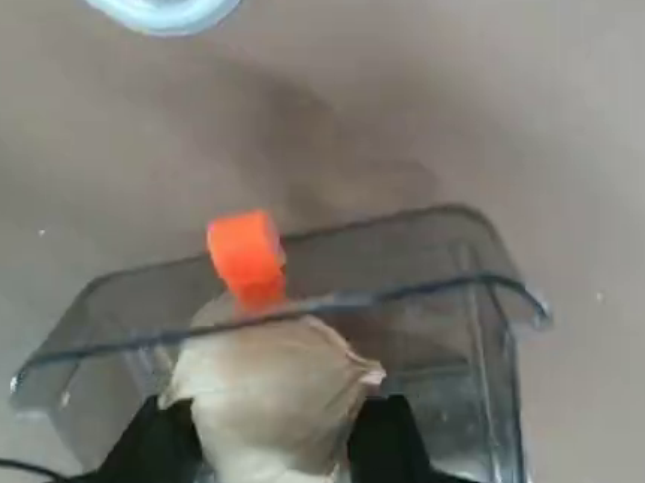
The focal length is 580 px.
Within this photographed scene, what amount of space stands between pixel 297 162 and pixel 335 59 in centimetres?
4.0

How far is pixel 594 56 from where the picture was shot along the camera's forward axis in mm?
189

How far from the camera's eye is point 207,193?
0.22 meters

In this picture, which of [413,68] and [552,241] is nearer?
[413,68]

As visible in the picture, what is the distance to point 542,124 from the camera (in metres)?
0.20

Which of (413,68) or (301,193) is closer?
(413,68)

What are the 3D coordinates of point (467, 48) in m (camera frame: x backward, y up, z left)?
(-0.190, 0.063, -0.048)

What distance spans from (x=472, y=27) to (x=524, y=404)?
6.70 inches

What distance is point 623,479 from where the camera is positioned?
0.944ft

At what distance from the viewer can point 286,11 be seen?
0.609ft

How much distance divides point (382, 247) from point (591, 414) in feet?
0.45

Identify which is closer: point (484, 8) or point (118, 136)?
point (484, 8)

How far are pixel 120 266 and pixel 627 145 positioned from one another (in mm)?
198

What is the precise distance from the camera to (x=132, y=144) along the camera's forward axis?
8.26 inches

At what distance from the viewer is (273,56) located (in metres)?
0.19

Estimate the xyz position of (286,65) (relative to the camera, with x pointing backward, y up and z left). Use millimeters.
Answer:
(-194, 60, 12)

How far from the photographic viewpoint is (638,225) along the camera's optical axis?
219mm

